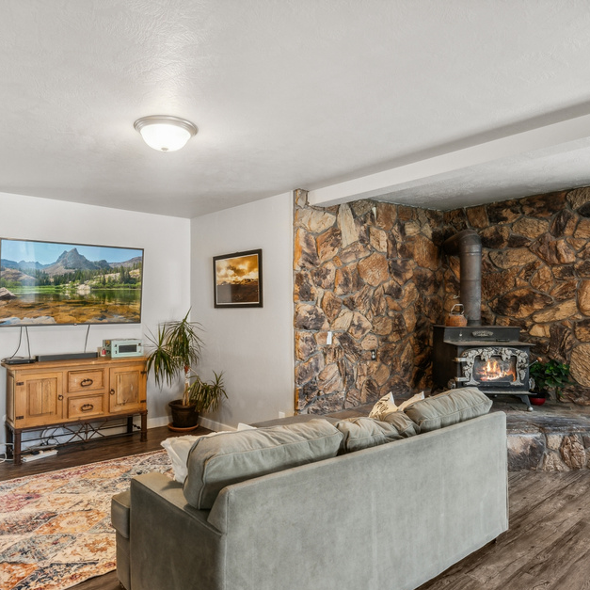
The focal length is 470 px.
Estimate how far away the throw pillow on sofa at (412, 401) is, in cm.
279.1
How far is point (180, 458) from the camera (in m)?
1.951
